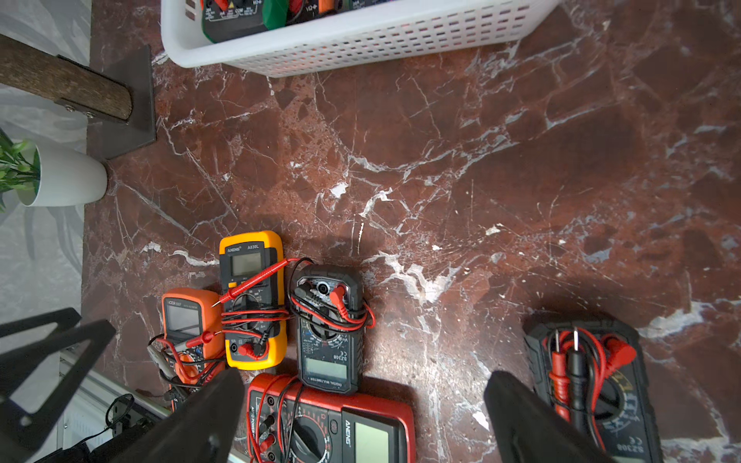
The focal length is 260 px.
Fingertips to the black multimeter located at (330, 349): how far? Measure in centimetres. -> approx. 17.1 centimetres
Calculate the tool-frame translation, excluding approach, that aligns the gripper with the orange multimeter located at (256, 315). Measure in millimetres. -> left: 118 millimetres and down: 115 millimetres
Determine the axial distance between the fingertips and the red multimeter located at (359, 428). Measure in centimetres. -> approx. 8.1 centimetres
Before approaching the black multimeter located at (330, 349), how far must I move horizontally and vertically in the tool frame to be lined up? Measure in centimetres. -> left: 3.2 centimetres and down: 12.1 centimetres
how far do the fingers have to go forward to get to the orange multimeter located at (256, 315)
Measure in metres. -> approx. 0.153 metres
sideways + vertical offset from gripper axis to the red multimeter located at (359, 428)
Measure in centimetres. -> left: 0.4 centimetres and down: 17.8 centimetres
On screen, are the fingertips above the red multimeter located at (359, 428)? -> yes
